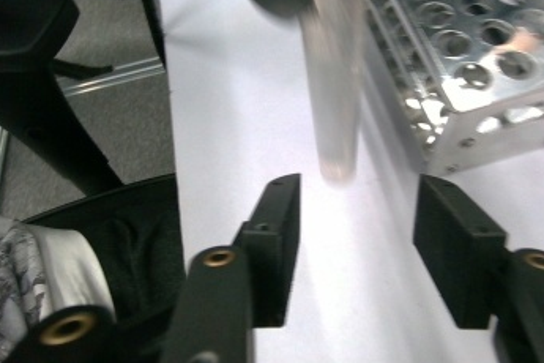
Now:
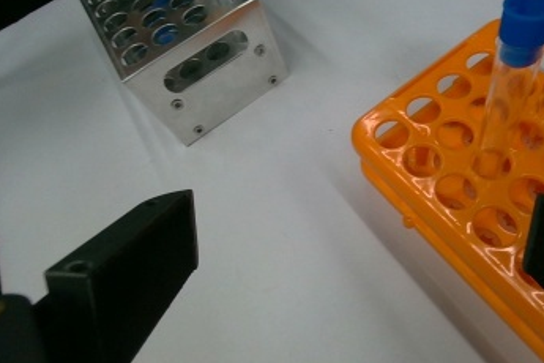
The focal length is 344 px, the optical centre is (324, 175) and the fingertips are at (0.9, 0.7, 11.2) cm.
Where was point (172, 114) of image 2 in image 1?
[451, 150]
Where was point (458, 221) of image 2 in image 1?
out of view
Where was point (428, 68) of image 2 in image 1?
out of view
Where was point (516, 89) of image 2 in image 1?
out of view
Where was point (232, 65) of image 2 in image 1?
out of view
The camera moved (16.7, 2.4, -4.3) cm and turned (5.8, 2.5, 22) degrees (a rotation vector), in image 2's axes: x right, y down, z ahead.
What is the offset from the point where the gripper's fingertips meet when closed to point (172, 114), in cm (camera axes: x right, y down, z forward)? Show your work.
Same point in image 1: (451, 150)
Lens distortion: small
Corrected for the turn = (451, 150) rotated by (-5.8, -2.5, -22) degrees = (422, 142)
Disparity in x = 422 - 172 = 250 px
Pixels from centre = 422 - 324 = 98 px
Depth = (focal length × move right - pixels from centre × move ahead) / disparity = (344 × 16.7 - 98 × (-4.3)) / 250 = (5744.8 - (-421.4)) / 250 = 6166.2 / 250 = 24.7 cm
Right of the camera = (x - centre x) × depth / focal length = (172 - 324) × 24.7 / 344 = -10.9 cm
Down from the camera = (y - centre y) × depth / focal length = (114 - 175) × 24.7 / 344 = -4.4 cm
Offset = (right, down, depth) - fingertips = (-10.9, -4.4, 24.7) - (0.9, 0.7, 11.2) = (-11.8, -5.1, 13.5) cm
Between the fingers? no
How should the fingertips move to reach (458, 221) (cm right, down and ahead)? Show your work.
Same point in image 1: out of view, so can't triangulate
Depth ≈ 15.2 cm
Right of the camera = (x - centre x) × depth / focal length = (458 - 324) × 15.2 / 344 = 5.9 cm
Down from the camera = (y - centre y) × depth / focal length = (221 - 175) × 15.2 / 344 = 2.0 cm
Offset = (right, down, depth) - fingertips = (5.9, 2.0, 15.2) - (0.9, 0.7, 11.2) = (5.0, 1.3, 4.0) cm
Between the fingers? no
